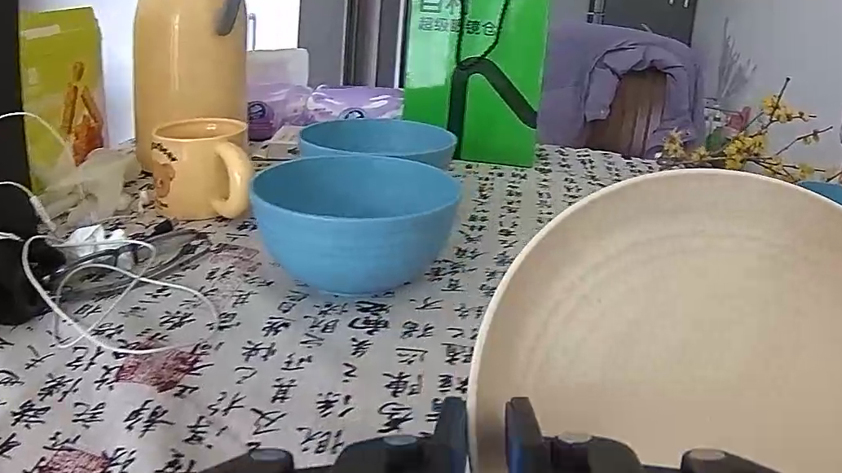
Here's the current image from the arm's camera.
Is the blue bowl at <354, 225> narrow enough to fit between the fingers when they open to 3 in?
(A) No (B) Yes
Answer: (A) No
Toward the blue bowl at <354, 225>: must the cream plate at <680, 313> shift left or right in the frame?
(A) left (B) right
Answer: (A) left
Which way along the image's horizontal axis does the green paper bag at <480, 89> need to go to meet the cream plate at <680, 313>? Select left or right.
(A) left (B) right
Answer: (B) right
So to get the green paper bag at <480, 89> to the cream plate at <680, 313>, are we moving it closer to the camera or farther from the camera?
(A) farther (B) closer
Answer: (B) closer
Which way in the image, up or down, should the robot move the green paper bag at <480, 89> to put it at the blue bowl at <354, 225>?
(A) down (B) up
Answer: (A) down
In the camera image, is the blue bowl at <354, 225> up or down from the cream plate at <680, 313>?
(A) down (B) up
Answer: (B) up
